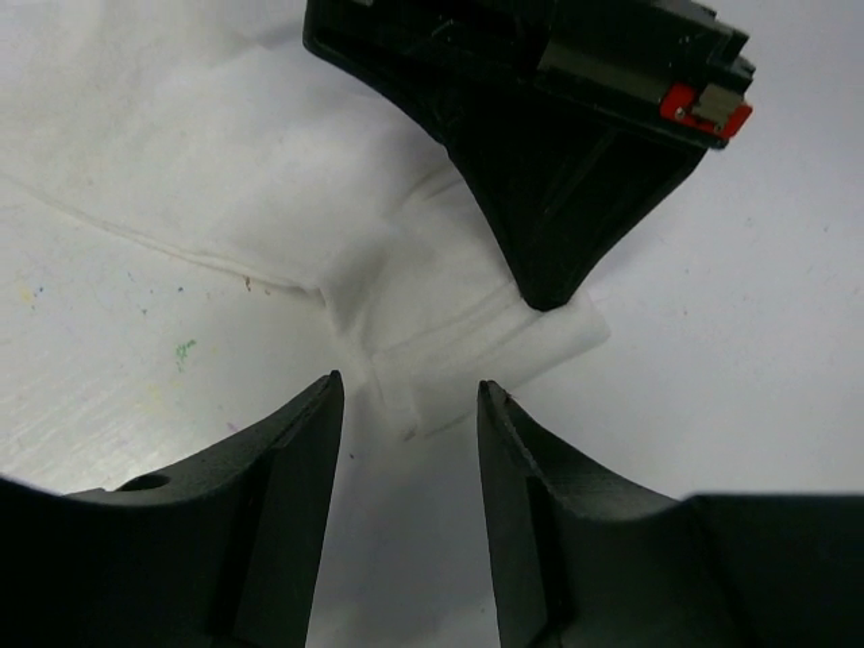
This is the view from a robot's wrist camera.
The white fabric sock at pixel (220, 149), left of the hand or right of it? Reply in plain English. With the gripper as reference, the white fabric sock at pixel (220, 149) sits to the left.
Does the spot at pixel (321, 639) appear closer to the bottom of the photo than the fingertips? Yes.
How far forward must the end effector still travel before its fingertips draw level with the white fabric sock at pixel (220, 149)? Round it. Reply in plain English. The gripper's remaining advance to be level with the white fabric sock at pixel (220, 149) is 9 cm.
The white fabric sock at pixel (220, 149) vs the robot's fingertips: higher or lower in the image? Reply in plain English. In the image, the white fabric sock at pixel (220, 149) appears higher than the robot's fingertips.
